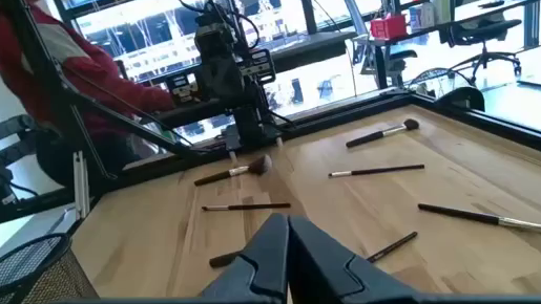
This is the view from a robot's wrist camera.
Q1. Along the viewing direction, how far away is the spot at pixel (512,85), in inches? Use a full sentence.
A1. From the viewpoint of this photo, the spot at pixel (512,85) is 132.4 inches away.

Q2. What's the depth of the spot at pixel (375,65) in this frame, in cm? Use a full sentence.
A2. In camera coordinates, the spot at pixel (375,65) has a depth of 282.9 centimeters.

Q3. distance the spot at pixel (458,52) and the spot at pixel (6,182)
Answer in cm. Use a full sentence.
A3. The segment joining the spot at pixel (458,52) and the spot at pixel (6,182) has a length of 378.3 centimeters.

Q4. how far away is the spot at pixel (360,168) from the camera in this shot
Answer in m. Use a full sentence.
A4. From where the picture was taken, the spot at pixel (360,168) is about 0.548 meters away.

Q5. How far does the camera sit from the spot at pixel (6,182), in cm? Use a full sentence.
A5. From the viewpoint of this photo, the spot at pixel (6,182) is 76.1 centimeters away.

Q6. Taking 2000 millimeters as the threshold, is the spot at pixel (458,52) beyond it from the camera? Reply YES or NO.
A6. YES

